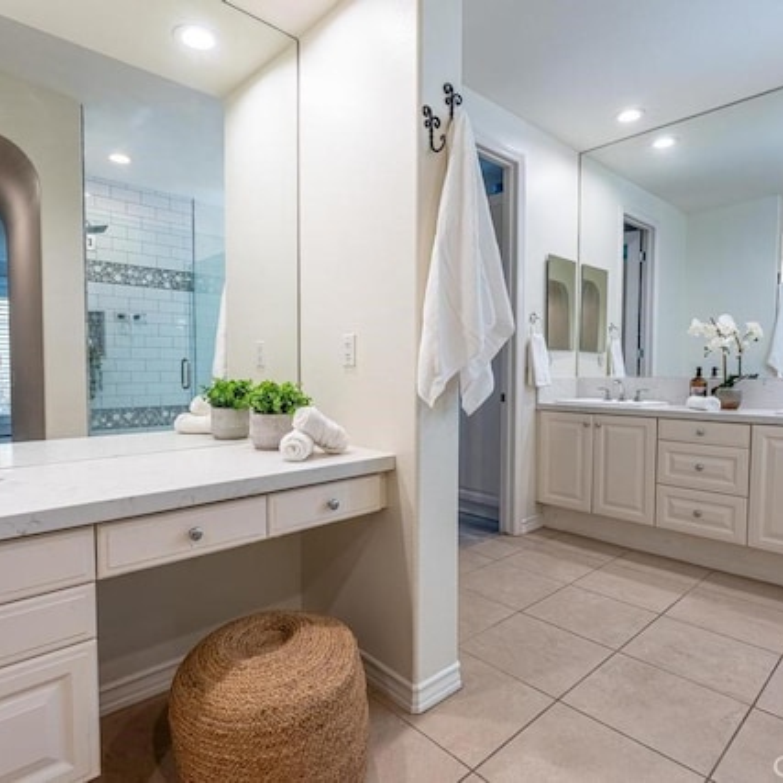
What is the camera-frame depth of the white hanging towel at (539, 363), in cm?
329.7
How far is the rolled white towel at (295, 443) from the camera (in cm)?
154.7
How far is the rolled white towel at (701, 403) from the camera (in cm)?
297.6
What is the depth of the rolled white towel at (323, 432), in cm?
159.5
